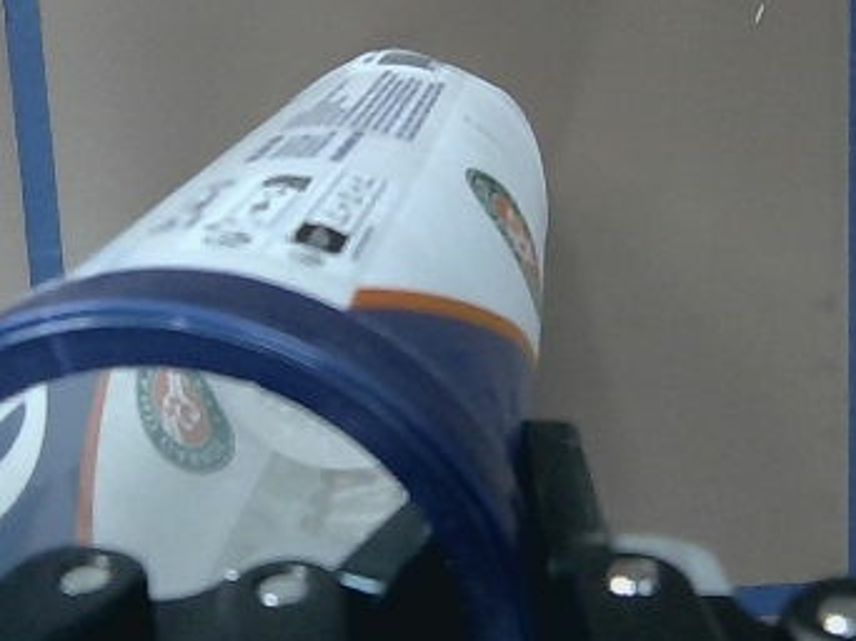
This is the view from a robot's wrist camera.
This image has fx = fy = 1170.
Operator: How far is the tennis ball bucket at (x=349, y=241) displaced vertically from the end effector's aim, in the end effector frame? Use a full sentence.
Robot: The up/down move of the end effector in its own frame that lines it up with the tennis ball bucket at (x=349, y=241) is 34 mm up.
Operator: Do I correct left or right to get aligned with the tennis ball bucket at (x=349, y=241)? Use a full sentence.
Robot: Aligning the TCP with the tennis ball bucket at (x=349, y=241) requires a shift to the left.
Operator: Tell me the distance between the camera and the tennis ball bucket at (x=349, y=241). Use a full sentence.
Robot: The depth of the tennis ball bucket at (x=349, y=241) is 156 mm.
